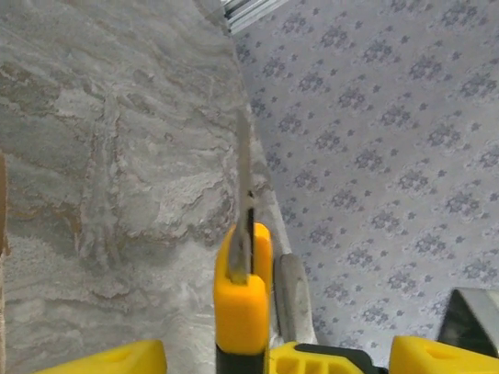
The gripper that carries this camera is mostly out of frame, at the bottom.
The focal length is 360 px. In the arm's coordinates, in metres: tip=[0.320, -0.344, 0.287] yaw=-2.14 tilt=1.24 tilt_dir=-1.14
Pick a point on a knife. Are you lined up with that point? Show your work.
Knife: pixel (243, 312)
Going straight down, the gripper lands at: (265, 357)
Offset right in the picture ≈ -0.018 m
Offset up in the picture ≈ 0.008 m
Picture right, in the arm's axes = (cos(yaw), sin(yaw)) = (cos(-2.14), sin(-2.14)) = (-0.539, -0.842)
Picture up, in the arm's axes = (-sin(yaw), cos(yaw)) = (0.842, -0.539)
Move = offset right × picture right + offset up × picture up = -0.018 × (-0.539, -0.842) + 0.008 × (0.842, -0.539) = (0.016, 0.011) m
Target = tip + move = (0.320, -0.344) + (0.016, 0.011) = (0.336, -0.333) m
Length of the move = √(0.016² + 0.011²) = 0.019 m
Lined up (within 0.02 m)? 0.019 < 0.02, so yes
